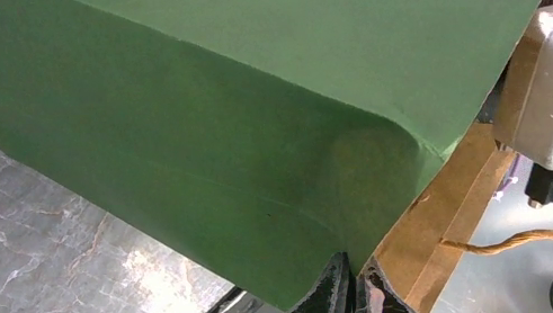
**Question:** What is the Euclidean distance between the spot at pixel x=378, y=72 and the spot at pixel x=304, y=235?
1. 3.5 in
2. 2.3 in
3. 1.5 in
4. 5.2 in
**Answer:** 2

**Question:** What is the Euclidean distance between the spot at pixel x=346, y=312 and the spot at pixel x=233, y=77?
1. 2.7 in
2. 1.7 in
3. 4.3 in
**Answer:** 1

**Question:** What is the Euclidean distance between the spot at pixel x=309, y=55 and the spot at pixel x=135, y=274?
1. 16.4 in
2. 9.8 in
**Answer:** 2

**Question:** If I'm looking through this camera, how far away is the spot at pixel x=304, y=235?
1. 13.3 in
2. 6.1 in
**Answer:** 2

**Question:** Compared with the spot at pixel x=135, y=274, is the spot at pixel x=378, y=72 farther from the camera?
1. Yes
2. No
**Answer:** 2

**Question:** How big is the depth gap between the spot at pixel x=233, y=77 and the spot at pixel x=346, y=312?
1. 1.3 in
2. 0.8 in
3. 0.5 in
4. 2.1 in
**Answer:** 1

